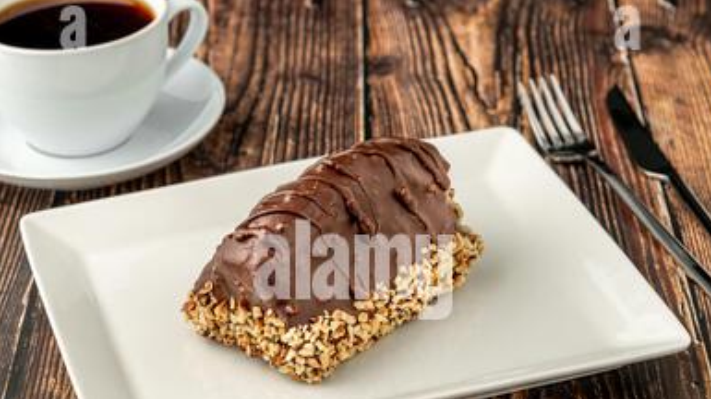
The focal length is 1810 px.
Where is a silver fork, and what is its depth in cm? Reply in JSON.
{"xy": [584, 150], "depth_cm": 91.3}
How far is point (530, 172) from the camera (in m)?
0.851
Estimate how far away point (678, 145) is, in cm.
92.5
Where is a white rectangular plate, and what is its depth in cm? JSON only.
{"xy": [409, 372], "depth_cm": 74.0}
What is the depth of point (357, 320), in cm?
74.6
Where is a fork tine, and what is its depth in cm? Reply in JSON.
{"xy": [532, 117], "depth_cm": 93.7}
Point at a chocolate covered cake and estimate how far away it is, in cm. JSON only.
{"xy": [338, 257], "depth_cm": 74.2}
